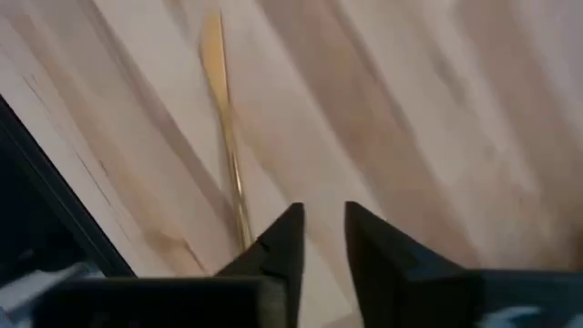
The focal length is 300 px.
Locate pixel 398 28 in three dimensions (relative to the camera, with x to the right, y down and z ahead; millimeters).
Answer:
(64, -86, 185)

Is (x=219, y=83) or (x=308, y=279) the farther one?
(x=308, y=279)

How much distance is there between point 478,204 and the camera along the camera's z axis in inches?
7.95

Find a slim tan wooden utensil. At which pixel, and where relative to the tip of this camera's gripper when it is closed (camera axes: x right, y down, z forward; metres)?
(225, 119), offset (-0.060, -0.049, 0.093)

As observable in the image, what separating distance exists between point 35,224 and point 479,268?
336 mm

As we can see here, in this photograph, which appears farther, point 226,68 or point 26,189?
point 26,189

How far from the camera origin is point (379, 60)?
0.19 metres

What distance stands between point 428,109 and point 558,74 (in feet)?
0.27

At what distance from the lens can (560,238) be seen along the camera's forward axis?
20.2 cm

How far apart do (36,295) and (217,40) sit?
258 millimetres

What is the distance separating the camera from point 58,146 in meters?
0.21

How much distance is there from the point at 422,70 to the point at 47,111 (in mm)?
262

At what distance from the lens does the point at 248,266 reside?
61mm

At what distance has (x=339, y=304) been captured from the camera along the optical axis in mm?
223

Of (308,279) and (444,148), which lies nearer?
(444,148)

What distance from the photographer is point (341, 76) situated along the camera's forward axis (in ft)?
0.63

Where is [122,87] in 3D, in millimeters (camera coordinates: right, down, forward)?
(-121, -54, 203)

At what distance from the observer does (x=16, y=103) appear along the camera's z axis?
8.28 inches
